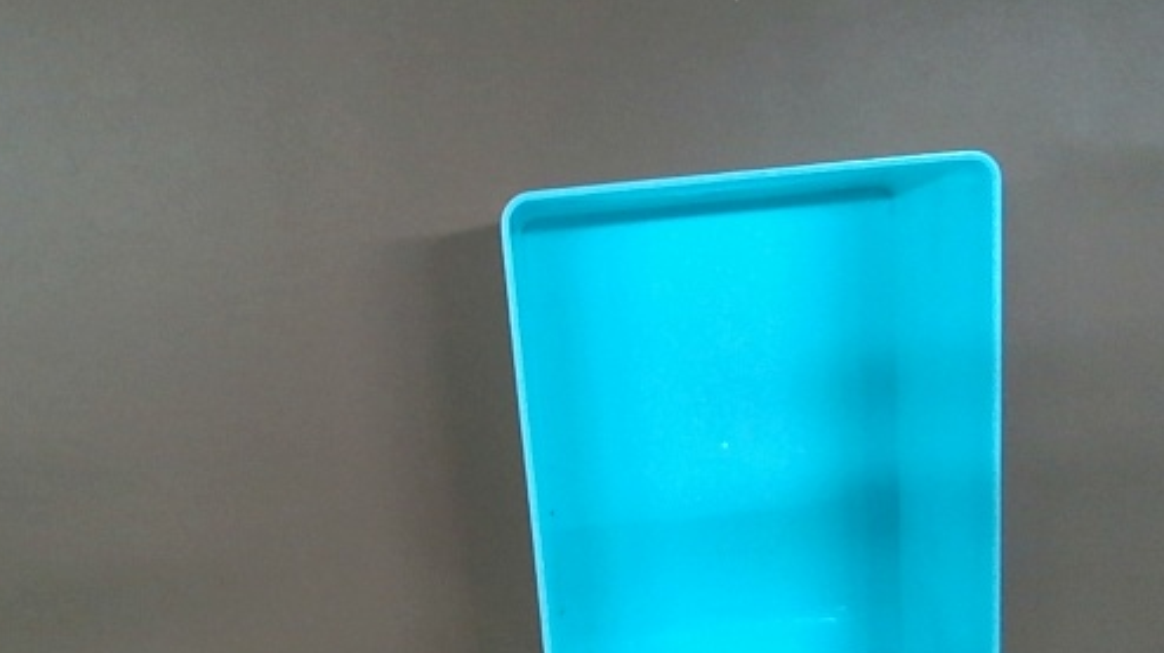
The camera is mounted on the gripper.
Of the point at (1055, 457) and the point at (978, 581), the point at (978, 581) is higher.
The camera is 54 cm above the table.
